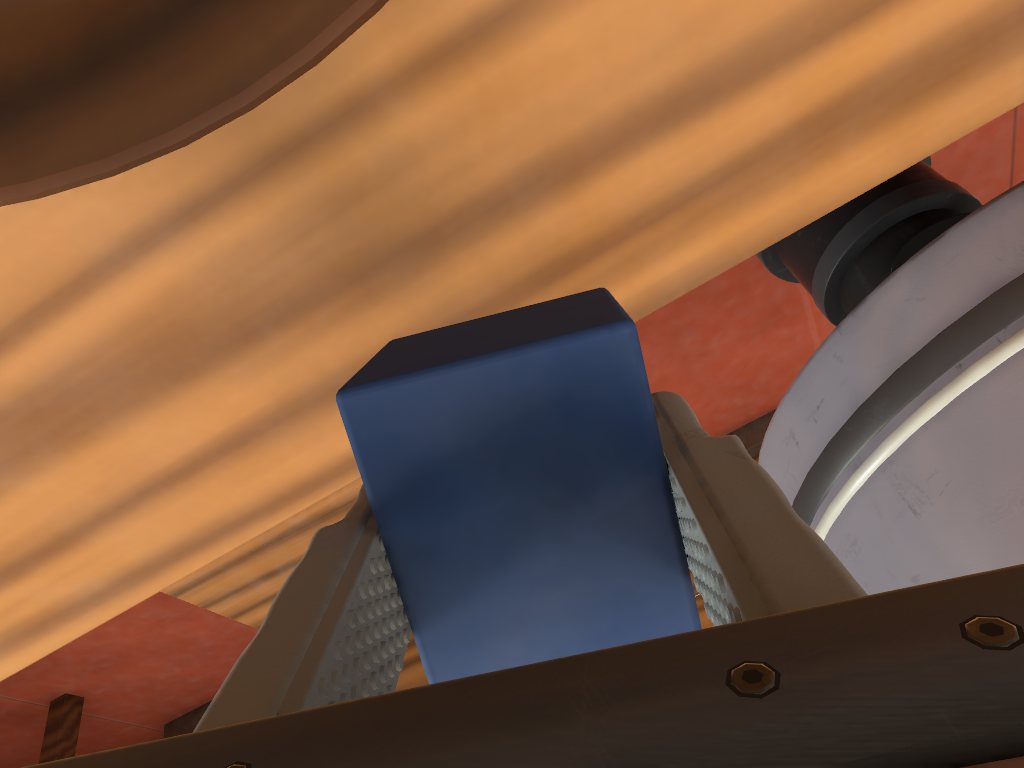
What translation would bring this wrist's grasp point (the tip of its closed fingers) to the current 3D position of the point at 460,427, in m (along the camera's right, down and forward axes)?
(-0.015, -0.013, -0.052)

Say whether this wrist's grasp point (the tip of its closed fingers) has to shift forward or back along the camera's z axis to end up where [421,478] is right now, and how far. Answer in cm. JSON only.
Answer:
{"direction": "back", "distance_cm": 4.9}

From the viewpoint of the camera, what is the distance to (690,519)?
0.121m

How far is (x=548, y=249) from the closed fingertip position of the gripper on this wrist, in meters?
0.129

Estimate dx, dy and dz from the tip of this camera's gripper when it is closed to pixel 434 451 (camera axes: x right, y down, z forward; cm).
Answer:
(-2.0, -0.9, -5.0)

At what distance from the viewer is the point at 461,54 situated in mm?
224

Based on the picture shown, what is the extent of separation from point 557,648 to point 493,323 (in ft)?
0.235

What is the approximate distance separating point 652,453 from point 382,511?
0.053 m

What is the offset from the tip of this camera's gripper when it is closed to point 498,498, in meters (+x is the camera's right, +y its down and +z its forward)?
(-0.008, 0.001, -0.048)

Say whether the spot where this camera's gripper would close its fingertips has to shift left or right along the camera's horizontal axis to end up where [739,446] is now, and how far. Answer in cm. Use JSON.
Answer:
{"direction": "right", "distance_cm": 3.8}

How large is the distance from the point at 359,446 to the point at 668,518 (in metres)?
0.061

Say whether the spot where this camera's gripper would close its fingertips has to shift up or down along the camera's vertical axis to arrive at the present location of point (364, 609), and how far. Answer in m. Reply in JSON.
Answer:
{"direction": "down", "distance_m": 0.018}

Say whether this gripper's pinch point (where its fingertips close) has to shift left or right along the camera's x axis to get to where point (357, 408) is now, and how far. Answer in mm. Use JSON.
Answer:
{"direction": "left", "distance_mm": 35}

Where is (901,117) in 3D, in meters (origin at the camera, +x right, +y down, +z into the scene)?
(0.157, -0.107, 0.284)

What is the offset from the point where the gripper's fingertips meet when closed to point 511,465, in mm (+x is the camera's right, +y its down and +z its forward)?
(-6, -6, -50)

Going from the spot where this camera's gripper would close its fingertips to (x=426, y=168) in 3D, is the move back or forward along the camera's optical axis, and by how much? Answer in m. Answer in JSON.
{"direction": "forward", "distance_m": 0.065}

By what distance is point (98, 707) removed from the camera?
6.822ft

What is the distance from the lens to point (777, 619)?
7.0cm

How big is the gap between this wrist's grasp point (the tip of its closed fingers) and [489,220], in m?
0.121

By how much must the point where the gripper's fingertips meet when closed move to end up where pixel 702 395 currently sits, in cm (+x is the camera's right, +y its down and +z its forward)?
(46.0, 0.7, 154.4)
